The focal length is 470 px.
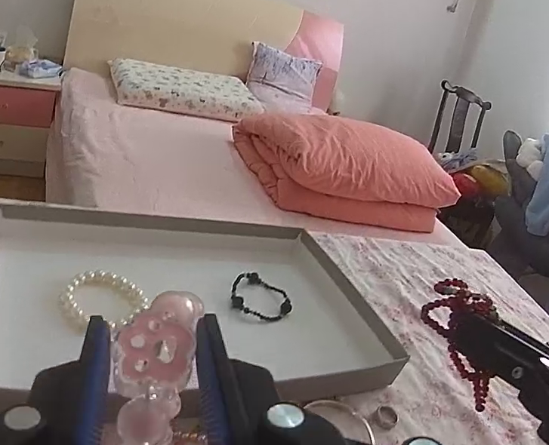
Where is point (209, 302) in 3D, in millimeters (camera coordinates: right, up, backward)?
(-55, -70, -397)

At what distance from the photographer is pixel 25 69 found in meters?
1.70

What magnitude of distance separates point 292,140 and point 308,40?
50.29 inches

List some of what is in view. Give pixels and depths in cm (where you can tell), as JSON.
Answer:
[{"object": "black bracelet", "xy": [259, 297]}, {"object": "ring", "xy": [383, 415]}, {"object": "pink bracelet", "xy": [152, 365]}, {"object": "pearl bracelet", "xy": [99, 297]}, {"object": "shallow tray", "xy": [4, 297], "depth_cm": 30.3}]

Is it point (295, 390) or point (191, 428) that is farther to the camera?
point (295, 390)

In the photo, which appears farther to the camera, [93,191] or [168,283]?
[93,191]

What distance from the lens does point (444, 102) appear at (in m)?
2.64

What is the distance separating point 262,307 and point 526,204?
206.8 cm

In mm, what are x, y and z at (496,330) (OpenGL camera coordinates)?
(102, -47, -188)

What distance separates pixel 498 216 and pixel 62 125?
2041 millimetres

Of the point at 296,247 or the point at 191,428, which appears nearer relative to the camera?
the point at 191,428

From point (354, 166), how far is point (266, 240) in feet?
3.13

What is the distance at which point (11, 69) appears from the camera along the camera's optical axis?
1666 mm

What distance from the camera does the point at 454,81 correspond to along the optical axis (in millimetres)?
3179

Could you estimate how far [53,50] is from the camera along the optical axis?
1.93m

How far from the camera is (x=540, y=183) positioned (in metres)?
1.93

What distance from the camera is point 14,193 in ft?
5.59

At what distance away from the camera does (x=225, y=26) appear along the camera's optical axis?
218.9cm
